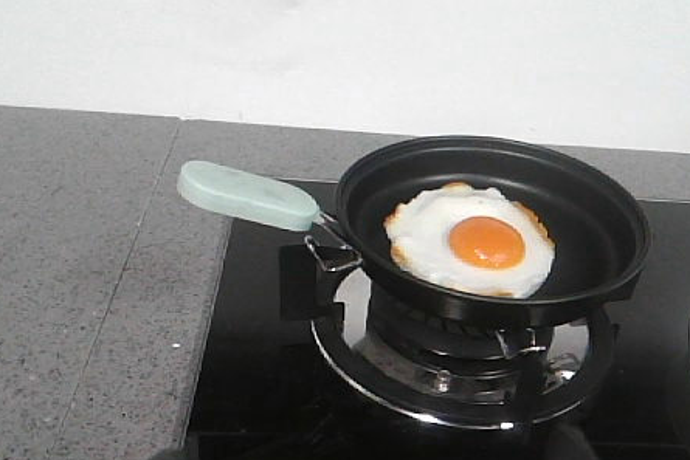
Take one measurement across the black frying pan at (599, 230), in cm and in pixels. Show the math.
Real size ≈ 22.0 cm
Edge pixels: (184, 166), (641, 264)
Apparent size = √((641 − 184)² + (264 − 166)²) = 467 px
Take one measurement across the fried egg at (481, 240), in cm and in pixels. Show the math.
Real size ≈ 9.1 cm
Edge pixels: (384, 224), (554, 252)
Apparent size = √((554 − 384)² + (252 − 224)²) = 172 px
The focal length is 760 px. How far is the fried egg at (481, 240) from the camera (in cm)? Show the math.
Distance from the camera = focal length × real size ÷ apparent size = 760 × 9.1 ÷ 172 = 40.2 cm
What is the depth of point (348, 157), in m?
0.627
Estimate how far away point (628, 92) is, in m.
0.663
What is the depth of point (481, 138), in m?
0.465
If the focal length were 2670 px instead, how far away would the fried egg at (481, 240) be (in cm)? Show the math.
Distance from the camera = focal length × real size ÷ apparent size = 2670 × 9.1 ÷ 172 = 141.3 cm
